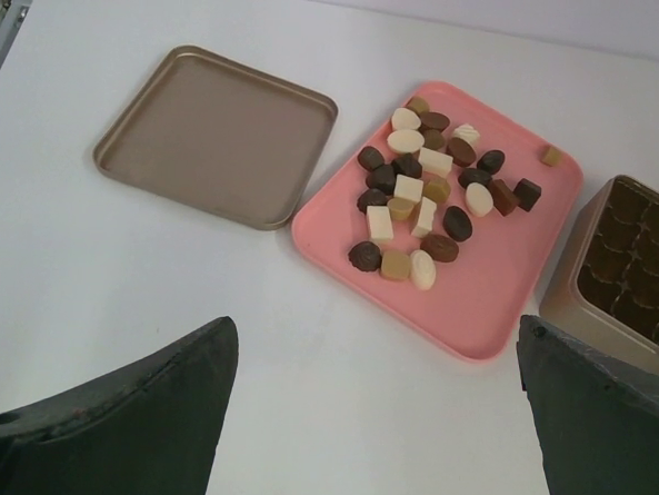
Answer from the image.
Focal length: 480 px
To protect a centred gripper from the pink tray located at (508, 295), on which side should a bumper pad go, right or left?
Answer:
right
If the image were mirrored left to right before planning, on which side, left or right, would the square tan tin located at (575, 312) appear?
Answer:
left
